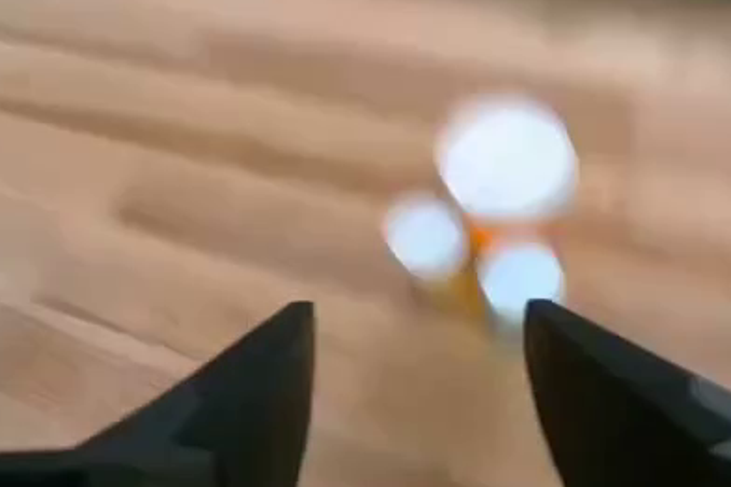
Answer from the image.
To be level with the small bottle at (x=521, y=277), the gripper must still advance 92 millimeters.
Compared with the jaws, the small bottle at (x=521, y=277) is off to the right.
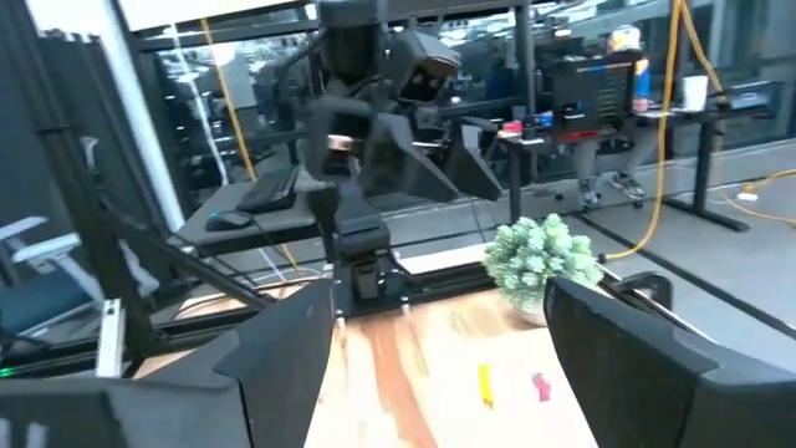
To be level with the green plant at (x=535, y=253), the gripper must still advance 379 millimeters.
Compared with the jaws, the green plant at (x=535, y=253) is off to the right.
